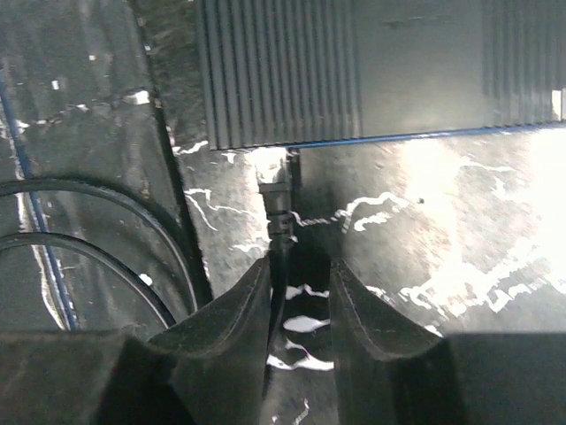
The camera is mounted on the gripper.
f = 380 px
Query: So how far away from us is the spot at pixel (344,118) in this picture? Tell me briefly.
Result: Close to 123 mm.
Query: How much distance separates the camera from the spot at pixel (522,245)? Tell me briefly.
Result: About 143 mm.
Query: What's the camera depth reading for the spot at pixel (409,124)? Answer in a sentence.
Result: It's 120 mm away.
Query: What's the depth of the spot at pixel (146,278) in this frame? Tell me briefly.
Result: Close to 170 mm.
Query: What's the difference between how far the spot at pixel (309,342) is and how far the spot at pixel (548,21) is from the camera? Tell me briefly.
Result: About 50 mm further away.
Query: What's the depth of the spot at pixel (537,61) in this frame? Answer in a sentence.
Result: It's 114 mm away.
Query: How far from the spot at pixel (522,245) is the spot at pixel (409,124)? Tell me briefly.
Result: Around 71 mm, point to point.
